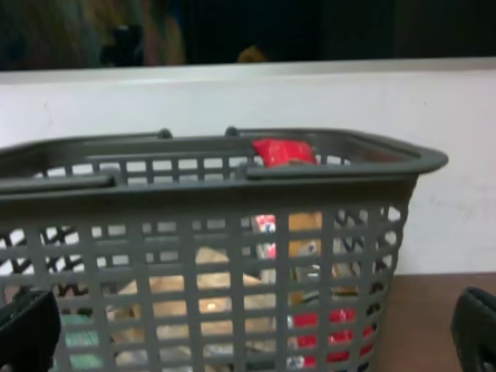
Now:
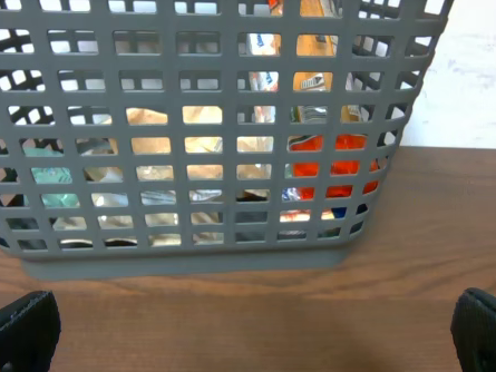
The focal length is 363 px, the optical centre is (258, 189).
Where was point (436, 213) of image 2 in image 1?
[439, 352]
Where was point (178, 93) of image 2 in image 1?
[195, 290]
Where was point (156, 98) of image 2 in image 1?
[177, 296]
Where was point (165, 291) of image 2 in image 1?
out of view
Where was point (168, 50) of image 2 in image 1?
[187, 262]
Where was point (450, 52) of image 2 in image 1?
[430, 190]
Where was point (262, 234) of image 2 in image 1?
out of view
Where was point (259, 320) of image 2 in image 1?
out of view
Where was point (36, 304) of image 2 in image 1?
on the gripper
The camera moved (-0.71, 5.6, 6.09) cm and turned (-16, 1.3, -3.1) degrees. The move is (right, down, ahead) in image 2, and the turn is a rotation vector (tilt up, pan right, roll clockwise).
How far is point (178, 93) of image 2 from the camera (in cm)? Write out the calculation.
Same point in image 1: (195, 290)
Lens distortion: small
Corrected for the turn = (195, 290) rotated by (16, -1.3, 3.1) degrees = (186, 183)
Shift in y = 183 - 93 = 90 px
Pixels from centre = 183 - 189 = -6 px
Depth = (focal length * move down - pixels from centre * move ahead) / shift = (363 * 5.6 - (-6) * 6.09) / 90 = (2032.8 - (-36.54)) / 90 = 2069.34 / 90 = 23.0 cm
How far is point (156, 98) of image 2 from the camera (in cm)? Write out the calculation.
Same point in image 1: (177, 296)
Lens distortion: small
Corrected for the turn = (177, 296) rotated by (16, -1.3, 3.1) degrees = (169, 187)
Shift in y = 187 - 98 = 89 px
Pixels from centre = 187 - 189 = -2 px
Depth = (focal length * move down - pixels from centre * move ahead) / shift = (363 * 5.6 - (-2) * 6.09) / 89 = (2032.8 - (-12.18)) / 89 = 2044.98 / 89 = 23.0 cm
